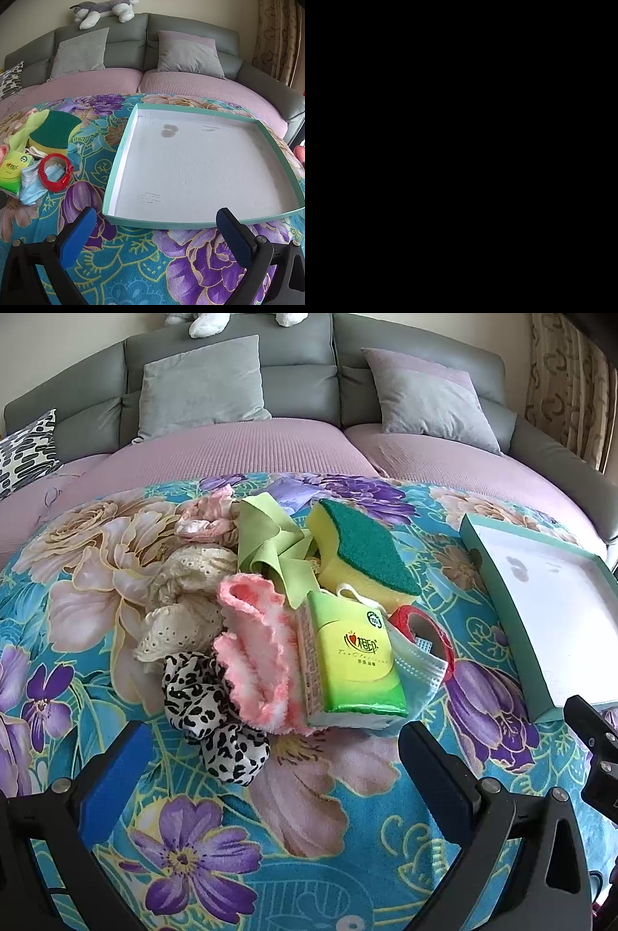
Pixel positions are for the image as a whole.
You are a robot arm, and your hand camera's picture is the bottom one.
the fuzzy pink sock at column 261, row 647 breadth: 36 millimeters
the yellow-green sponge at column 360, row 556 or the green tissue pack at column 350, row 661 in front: the green tissue pack
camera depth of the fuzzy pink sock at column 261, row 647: 130 millimeters
